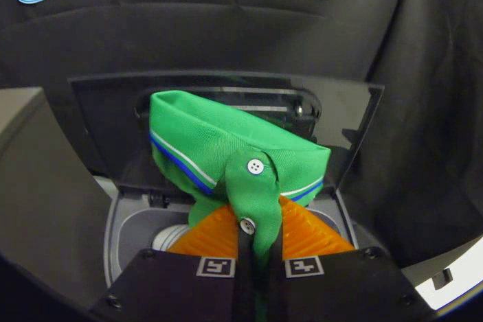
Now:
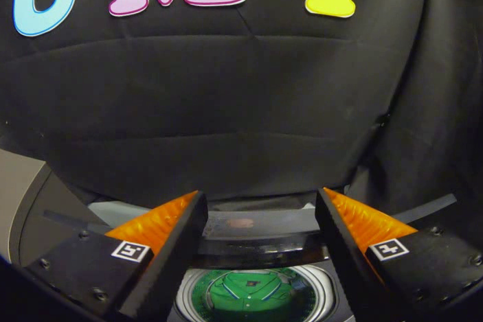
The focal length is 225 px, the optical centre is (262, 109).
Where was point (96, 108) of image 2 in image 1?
[85, 72]
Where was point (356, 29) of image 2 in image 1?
[334, 8]
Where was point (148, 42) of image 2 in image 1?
[141, 8]
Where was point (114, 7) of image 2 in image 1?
out of view
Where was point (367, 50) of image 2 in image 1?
[343, 27]
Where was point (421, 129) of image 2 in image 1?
[393, 105]
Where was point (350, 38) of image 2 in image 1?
[328, 15]
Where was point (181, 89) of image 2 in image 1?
[167, 53]
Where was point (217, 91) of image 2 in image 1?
[200, 57]
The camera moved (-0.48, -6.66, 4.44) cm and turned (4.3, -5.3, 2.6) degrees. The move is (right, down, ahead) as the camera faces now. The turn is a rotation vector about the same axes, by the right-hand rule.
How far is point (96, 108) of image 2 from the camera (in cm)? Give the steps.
Same point in image 1: (85, 72)
Lens distortion: too large to triangulate
Estimated depth ~ 57.5 cm
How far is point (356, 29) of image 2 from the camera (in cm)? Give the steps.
Same point in image 1: (334, 8)
Lens distortion: too large to triangulate
Estimated depth ~ 57.5 cm
